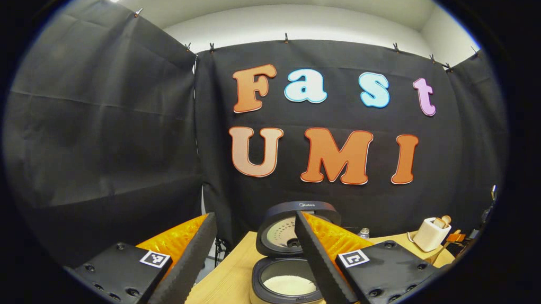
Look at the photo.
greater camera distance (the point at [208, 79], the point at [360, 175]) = point at [208, 79]
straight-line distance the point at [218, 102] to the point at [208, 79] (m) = 0.213
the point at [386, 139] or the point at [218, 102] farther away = point at [218, 102]
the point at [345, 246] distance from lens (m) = 0.089
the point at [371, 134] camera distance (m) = 0.770
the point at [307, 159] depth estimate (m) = 0.853
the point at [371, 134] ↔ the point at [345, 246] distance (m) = 0.849
